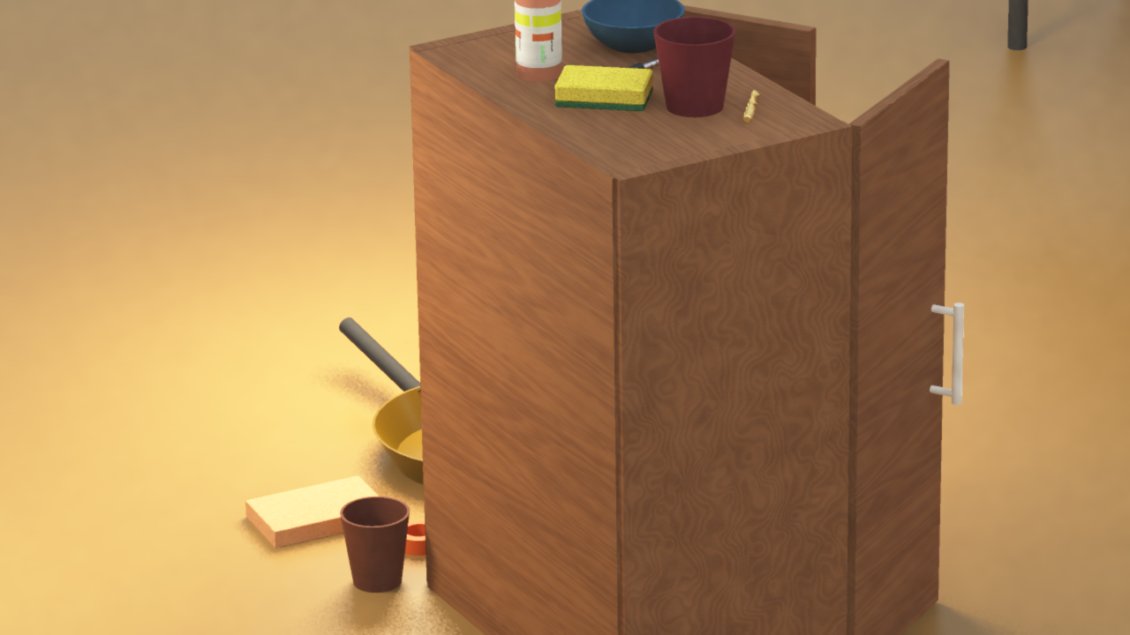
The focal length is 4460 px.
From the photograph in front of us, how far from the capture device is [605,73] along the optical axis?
14.900 feet

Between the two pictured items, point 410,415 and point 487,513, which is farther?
point 410,415

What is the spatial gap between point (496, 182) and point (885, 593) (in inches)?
24.63

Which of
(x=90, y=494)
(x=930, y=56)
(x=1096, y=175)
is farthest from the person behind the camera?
(x=930, y=56)

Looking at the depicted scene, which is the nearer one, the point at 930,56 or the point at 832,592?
the point at 832,592

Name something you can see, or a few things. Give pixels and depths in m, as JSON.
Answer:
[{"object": "cup", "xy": [694, 63], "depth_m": 4.459}]

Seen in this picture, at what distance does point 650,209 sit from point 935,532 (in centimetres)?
66.2

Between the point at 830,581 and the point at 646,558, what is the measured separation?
23.9 cm

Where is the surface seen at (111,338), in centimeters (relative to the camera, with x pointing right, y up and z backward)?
(-56.6, -2.6, -556.6)

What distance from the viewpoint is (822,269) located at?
450.8 centimetres

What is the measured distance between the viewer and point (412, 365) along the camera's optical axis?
5477 millimetres

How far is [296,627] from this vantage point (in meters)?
4.859

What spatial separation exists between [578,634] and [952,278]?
122.5cm

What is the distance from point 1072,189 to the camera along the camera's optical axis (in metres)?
5.958

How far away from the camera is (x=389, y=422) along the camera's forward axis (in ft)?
17.272

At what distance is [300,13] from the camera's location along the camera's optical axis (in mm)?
6624

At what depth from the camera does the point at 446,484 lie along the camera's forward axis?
4.840 m

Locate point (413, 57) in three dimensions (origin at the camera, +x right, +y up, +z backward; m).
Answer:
(-0.159, 0.273, -4.679)
